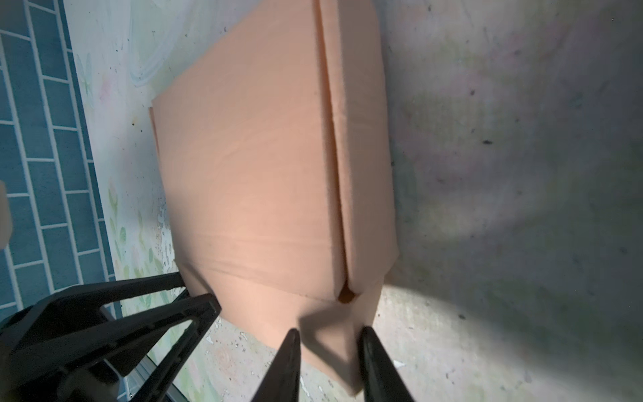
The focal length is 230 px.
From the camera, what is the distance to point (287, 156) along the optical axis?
8.3 centimetres

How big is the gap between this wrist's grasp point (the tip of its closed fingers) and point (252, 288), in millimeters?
42

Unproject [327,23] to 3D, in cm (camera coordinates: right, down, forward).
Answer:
(0.0, -5.4, 7.0)

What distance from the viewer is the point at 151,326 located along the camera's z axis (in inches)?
4.70

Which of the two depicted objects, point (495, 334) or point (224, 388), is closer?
point (495, 334)

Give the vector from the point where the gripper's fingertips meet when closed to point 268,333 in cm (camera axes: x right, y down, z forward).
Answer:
(-2.9, 0.7, 1.9)

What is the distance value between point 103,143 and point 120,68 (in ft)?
0.572

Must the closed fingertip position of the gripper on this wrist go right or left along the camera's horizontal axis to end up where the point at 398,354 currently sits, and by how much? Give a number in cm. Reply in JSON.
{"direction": "right", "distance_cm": 3.9}

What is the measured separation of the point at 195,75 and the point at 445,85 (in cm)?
12.2

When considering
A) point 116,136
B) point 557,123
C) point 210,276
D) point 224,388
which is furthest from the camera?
point 116,136

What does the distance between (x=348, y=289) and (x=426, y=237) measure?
0.157 ft

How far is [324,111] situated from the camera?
2.86 inches

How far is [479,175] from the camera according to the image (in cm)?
9.1

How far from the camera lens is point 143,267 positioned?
1.213 feet

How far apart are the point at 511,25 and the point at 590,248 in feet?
0.251

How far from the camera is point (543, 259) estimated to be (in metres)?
0.083

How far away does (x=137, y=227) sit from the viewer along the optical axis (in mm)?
362

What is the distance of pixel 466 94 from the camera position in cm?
9.0

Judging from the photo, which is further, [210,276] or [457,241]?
[210,276]

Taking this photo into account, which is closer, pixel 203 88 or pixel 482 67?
pixel 482 67

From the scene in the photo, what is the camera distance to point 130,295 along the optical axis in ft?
0.502

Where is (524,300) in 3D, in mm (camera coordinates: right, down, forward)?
(76, 32, 88)

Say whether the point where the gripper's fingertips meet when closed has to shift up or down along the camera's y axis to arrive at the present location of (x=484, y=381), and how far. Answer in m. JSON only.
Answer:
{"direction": "down", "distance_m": 0.020}

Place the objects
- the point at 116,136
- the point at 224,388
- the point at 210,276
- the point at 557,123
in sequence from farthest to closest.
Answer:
the point at 116,136, the point at 224,388, the point at 210,276, the point at 557,123

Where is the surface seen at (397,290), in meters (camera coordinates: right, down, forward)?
(0.036, 0.039, 0.117)

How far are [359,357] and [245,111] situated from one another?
102mm

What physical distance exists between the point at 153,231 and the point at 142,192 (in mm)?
57
